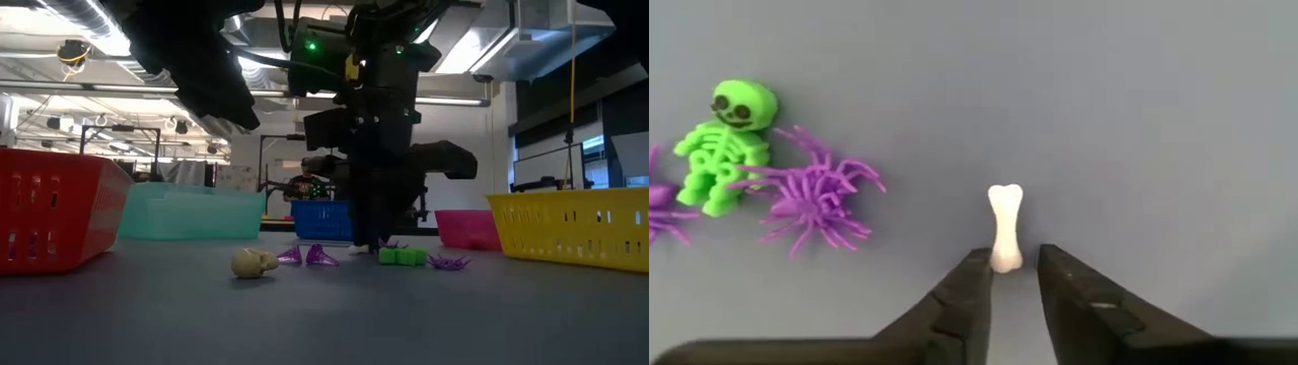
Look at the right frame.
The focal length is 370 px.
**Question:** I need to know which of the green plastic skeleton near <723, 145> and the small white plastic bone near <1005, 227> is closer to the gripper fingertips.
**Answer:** The small white plastic bone.

